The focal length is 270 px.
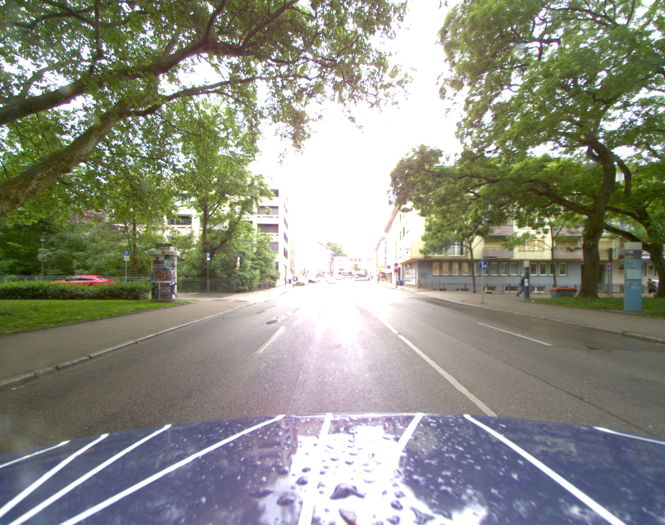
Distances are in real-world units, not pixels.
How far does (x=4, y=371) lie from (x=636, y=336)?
14.6m

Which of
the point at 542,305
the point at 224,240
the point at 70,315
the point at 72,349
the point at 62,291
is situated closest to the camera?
the point at 72,349

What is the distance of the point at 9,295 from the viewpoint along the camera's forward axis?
50.4 feet

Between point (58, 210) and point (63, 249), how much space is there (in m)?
17.2

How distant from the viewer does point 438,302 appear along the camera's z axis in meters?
17.7

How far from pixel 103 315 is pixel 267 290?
65.2 ft

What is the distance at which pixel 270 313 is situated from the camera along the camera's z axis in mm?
12240

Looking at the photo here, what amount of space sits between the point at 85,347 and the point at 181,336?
2148 mm

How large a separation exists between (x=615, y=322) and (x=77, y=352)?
16.3 meters

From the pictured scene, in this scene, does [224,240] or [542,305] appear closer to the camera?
[542,305]

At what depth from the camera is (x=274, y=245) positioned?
152 ft

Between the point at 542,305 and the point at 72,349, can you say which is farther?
the point at 542,305

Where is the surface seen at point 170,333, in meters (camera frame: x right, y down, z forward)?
(-4.87, 2.16, 7.90)

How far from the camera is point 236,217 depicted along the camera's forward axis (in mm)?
25084

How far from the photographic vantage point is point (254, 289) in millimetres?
26235

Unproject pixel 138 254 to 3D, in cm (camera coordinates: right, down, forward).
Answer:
(-1872, -70, 2576)

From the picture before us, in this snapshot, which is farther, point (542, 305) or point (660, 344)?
point (542, 305)

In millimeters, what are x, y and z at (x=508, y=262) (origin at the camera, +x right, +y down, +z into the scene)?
(22902, 5, 35260)

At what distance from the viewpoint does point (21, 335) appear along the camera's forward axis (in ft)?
21.7

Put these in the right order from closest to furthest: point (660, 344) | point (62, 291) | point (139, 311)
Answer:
point (660, 344)
point (139, 311)
point (62, 291)

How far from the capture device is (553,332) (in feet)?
27.5

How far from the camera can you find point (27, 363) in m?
4.99

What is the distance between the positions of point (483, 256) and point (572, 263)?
12.5 meters
